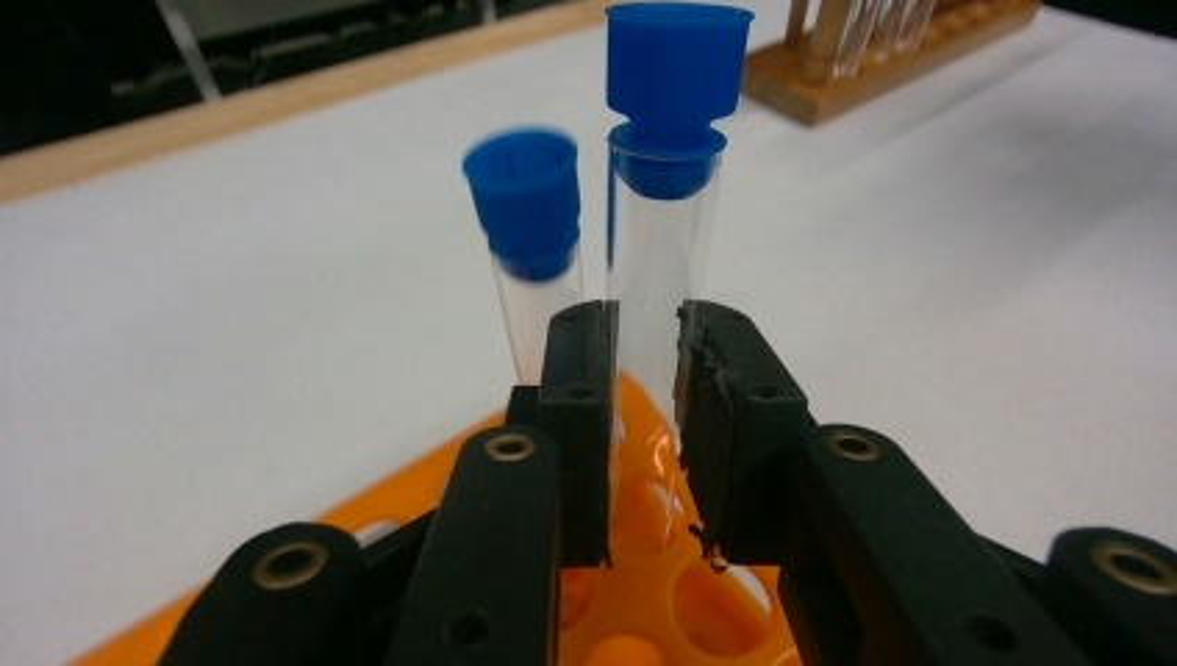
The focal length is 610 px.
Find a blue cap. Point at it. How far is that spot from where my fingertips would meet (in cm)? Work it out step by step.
Where the fingertips would meet: pixel (640, 374), depth: about 11.4 cm
Blue cap: pixel (520, 165), depth: about 7.9 cm
Ahead = object depth - fingertip depth = 7.9 - 11.4 = -3.5 cm
Right of the fingertips: about -1.8 cm
Down from the fingertips: about -3.0 cm
Distance = sqrt(ahead^2 + right^2 + down^2) = sqrt((-3.5)^2 + (-1.8)^2 + (-3.0)^2) = 4.9 cm
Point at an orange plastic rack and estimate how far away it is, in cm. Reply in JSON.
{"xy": [659, 611], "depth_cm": 9.2}
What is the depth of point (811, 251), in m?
0.252
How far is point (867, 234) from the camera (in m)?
0.260
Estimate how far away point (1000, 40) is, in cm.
40.2
